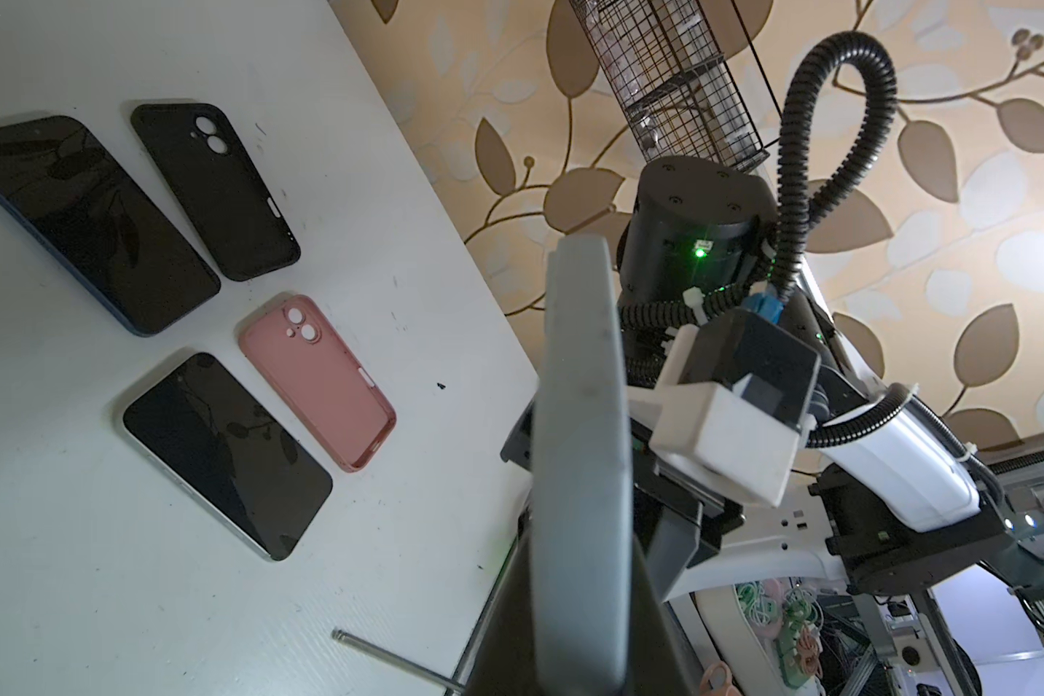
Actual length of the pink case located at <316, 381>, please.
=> 157 millimetres.
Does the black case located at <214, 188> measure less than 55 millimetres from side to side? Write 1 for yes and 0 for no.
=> 0
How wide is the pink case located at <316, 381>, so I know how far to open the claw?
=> 74 millimetres.
